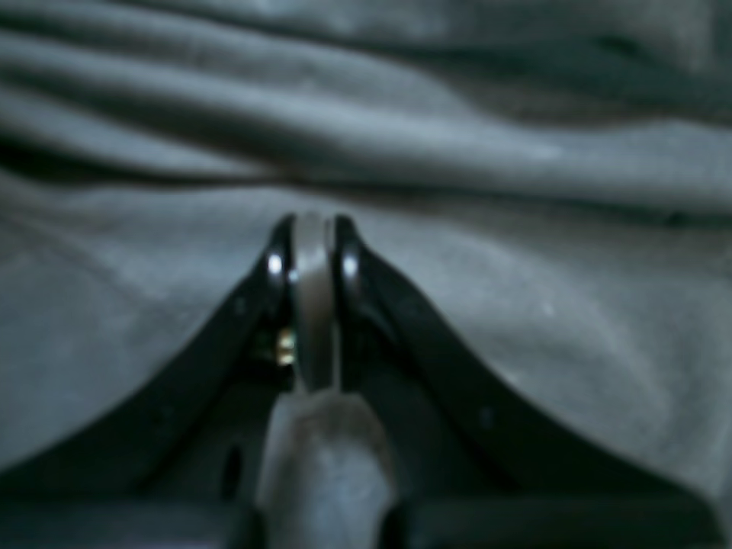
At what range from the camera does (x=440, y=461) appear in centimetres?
6.2

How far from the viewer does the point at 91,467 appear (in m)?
0.046

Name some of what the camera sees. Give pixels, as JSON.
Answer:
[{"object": "t-shirt", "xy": [527, 305]}]

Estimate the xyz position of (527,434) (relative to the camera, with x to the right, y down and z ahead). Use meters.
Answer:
(0.021, 0.021, 0.057)

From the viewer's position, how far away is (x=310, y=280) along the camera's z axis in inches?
3.59

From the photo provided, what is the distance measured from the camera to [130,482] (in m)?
0.045

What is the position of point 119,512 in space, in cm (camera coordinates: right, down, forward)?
(-2.3, 2.2, 3.6)

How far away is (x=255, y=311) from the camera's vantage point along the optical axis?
0.080m

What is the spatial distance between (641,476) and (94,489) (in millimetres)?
63

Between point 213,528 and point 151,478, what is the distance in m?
0.017

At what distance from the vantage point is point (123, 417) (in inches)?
2.11

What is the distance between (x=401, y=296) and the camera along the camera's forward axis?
0.279 feet

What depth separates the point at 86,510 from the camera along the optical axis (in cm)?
3.6
